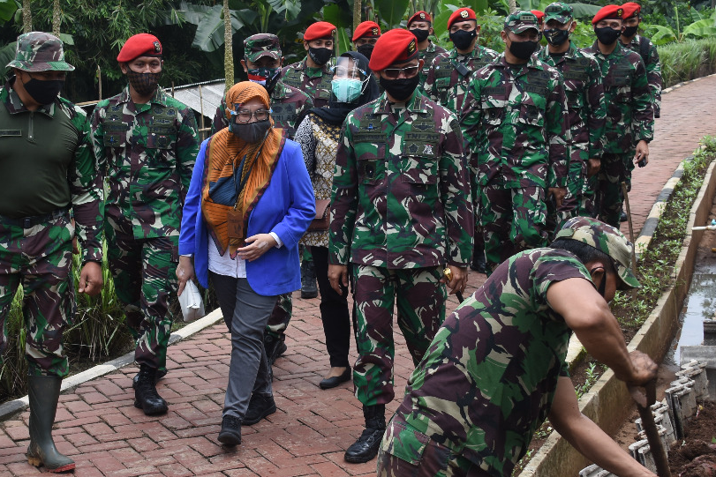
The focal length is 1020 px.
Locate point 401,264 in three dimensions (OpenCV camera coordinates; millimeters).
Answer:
(231, 139, 5492)

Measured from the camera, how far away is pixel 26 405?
20.8 ft

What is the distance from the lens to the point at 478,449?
3274 millimetres

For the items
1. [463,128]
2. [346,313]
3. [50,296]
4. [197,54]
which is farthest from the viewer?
[197,54]

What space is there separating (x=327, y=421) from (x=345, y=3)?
14798 millimetres

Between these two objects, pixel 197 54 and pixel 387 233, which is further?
pixel 197 54

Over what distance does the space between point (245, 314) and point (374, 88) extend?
8.90 feet

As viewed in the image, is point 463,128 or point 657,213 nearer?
point 463,128

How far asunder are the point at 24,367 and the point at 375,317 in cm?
269

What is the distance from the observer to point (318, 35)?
26.9ft

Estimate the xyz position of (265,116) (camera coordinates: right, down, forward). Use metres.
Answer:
(-0.53, -0.69, 5.82)

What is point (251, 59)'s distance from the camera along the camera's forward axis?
327 inches

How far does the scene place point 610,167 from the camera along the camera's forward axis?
405 inches

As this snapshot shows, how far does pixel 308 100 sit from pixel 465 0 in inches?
495

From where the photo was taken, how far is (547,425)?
584cm

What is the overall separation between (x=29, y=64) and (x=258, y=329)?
1.91 metres

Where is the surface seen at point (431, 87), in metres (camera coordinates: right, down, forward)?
(0.68, -1.41, 9.67)

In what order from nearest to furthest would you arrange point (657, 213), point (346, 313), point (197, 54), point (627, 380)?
point (627, 380) < point (346, 313) < point (657, 213) < point (197, 54)

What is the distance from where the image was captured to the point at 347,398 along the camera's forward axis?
6.73m

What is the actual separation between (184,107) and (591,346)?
420 cm

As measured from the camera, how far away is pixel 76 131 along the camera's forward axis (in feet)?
18.2

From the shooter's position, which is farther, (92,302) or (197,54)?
(197,54)

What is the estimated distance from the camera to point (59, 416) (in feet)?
20.5
